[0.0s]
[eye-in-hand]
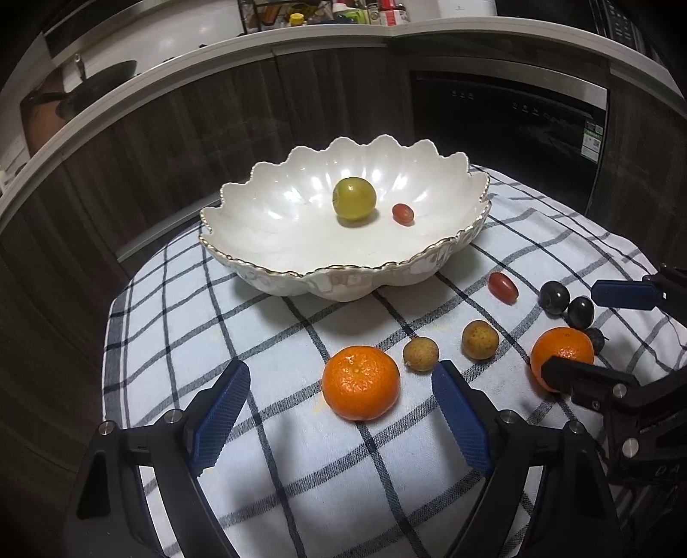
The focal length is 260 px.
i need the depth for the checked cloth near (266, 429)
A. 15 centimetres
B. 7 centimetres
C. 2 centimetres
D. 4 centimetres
A
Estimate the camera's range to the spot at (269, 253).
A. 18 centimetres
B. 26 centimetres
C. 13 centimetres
B
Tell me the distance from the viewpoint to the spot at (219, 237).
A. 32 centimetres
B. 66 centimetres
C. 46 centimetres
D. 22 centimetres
D
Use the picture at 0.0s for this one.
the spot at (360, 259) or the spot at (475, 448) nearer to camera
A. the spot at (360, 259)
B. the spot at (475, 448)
B
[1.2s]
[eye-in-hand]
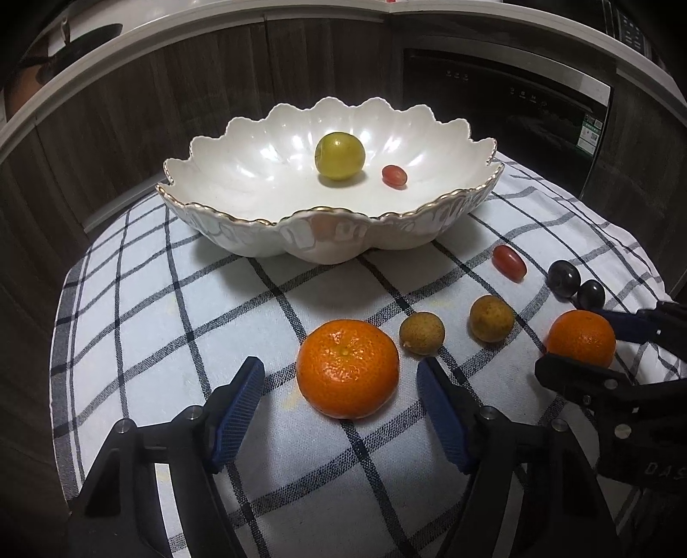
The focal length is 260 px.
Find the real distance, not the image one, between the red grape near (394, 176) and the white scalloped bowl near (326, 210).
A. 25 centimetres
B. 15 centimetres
B
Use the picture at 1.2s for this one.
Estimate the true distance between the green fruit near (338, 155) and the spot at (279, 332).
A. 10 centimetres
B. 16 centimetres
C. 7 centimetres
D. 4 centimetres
B
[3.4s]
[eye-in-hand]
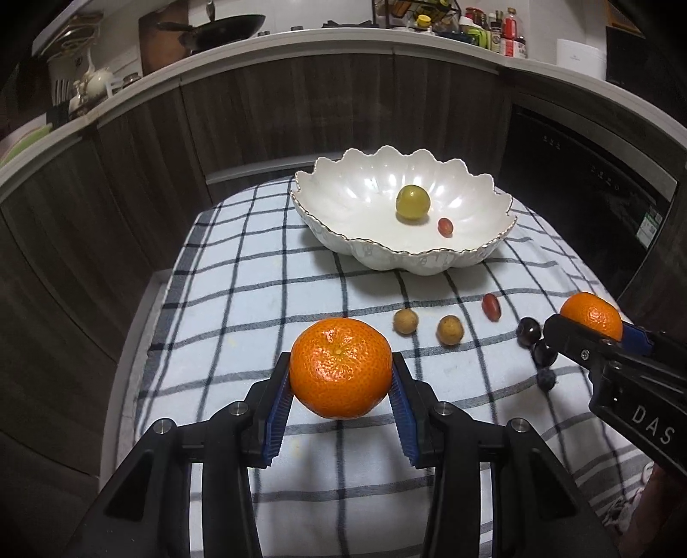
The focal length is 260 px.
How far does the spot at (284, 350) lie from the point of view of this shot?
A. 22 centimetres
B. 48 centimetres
A
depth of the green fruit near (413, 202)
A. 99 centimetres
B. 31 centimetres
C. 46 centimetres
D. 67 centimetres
B
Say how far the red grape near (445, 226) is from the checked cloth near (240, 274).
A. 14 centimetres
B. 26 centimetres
B
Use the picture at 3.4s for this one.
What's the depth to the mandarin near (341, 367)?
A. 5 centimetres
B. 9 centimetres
B
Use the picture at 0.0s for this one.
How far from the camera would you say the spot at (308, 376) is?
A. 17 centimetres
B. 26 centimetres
A
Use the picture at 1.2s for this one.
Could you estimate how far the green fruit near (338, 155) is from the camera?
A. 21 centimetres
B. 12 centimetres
A
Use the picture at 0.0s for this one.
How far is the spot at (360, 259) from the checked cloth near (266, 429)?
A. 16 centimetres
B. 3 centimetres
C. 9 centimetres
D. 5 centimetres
A
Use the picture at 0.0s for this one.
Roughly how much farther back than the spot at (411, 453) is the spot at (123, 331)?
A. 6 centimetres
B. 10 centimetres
B
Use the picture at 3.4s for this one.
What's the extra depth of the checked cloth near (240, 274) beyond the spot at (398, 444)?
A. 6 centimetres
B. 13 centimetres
B
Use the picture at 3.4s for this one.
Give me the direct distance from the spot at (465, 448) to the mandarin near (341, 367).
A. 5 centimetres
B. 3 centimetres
A
